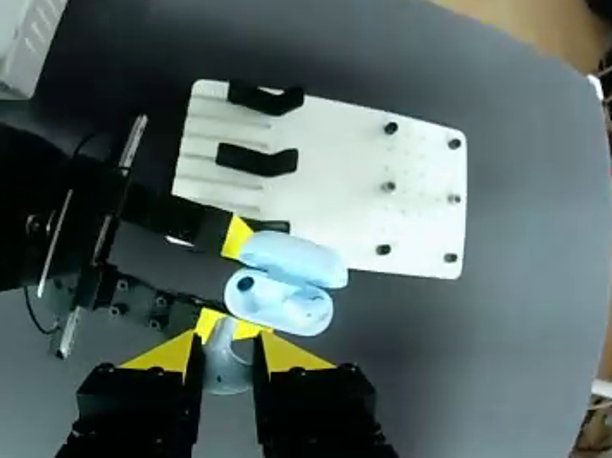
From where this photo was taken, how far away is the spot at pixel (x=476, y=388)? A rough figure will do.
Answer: 37 cm
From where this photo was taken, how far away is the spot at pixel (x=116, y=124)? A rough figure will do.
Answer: 31 cm
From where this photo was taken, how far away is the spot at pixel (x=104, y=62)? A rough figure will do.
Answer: 31 cm
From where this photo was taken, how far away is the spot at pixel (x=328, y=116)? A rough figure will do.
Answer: 35 cm
